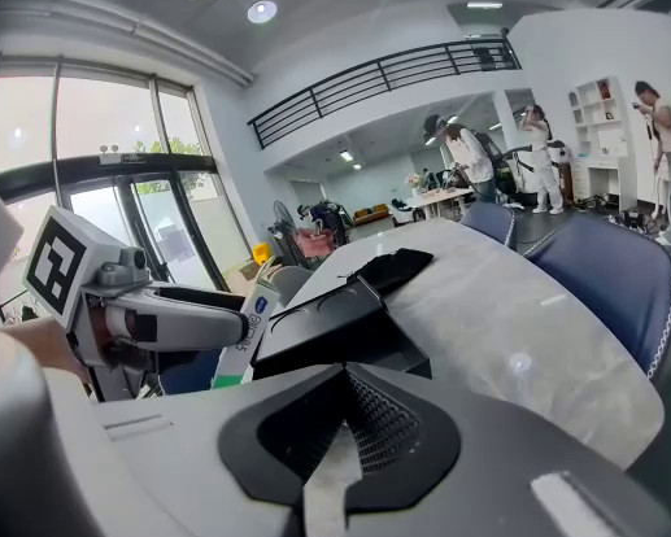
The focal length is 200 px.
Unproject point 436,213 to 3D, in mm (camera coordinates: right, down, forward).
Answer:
(1031, -569, 1825)

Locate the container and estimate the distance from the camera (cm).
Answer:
[327,321], 32.5 cm

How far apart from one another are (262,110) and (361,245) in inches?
176.61

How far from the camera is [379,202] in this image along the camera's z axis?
5.34m

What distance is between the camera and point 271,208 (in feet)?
12.88

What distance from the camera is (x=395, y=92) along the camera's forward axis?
9.165 ft

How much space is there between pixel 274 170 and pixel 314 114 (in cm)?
153.3

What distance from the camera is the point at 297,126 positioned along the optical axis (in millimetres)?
3538

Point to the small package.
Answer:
[258,308]

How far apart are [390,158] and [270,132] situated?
3.19 m

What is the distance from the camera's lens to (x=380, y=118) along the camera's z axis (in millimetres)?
3096

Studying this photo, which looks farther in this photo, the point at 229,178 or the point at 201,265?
the point at 229,178

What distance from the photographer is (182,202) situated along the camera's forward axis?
2397mm

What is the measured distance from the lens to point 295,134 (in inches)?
139.45

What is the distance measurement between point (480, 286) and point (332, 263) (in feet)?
2.07

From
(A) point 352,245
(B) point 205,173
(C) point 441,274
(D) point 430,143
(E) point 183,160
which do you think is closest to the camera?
(C) point 441,274

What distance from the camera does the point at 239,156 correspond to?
3.31m

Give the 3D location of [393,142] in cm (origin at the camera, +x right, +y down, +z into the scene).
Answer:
(147.5, -328.5, 444.1)
